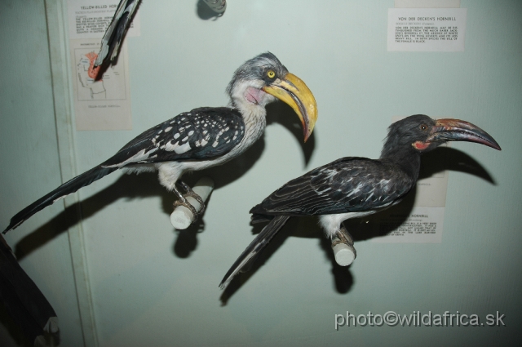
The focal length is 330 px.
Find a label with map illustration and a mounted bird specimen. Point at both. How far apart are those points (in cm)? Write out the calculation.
Label with map illustration: pixel (99, 89), depth ≈ 49.6 cm
Mounted bird specimen: pixel (356, 183), depth ≈ 40.5 cm
Gap in the image plane ≈ 38.3 cm
Depth gap = 49.6 − 40.5 = 9.1 cm
Total distance = √(gap in the image plane² + depth gap²) = √(38.3² + 9.1²) = 39.4 cm
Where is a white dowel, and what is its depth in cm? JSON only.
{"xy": [185, 213], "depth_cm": 39.5}
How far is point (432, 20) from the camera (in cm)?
46.1
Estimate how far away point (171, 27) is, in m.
0.48
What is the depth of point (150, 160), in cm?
41.6
